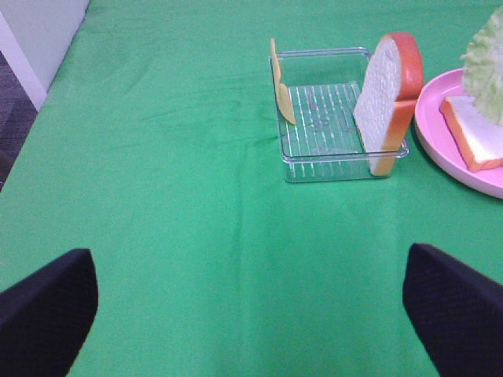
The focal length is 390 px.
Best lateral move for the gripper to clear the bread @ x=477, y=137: left.
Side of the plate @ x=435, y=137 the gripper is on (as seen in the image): left
